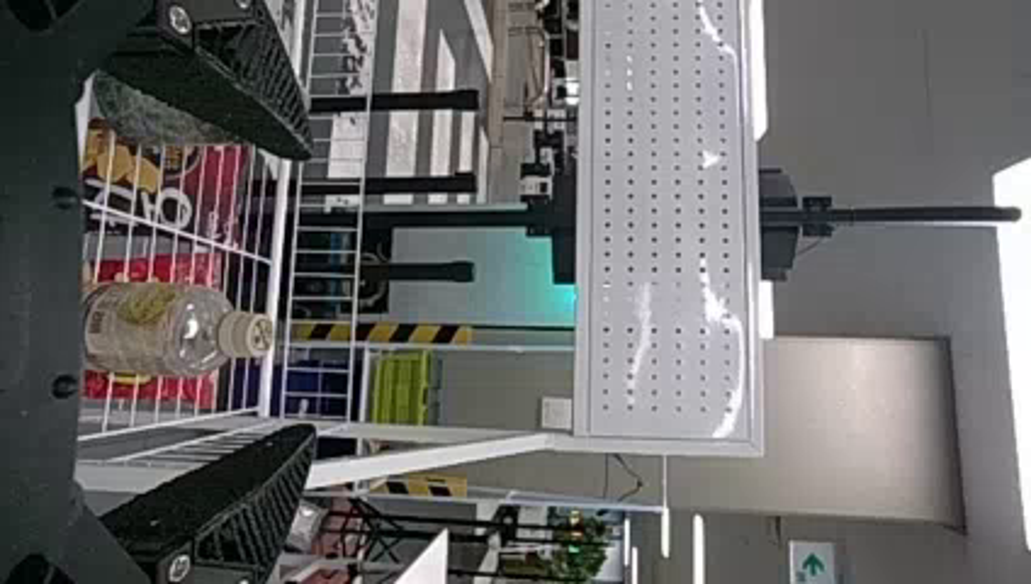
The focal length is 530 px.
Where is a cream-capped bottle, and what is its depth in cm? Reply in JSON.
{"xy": [154, 327], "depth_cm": 33.5}
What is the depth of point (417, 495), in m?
2.09
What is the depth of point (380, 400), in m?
1.88
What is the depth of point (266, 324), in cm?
36.7
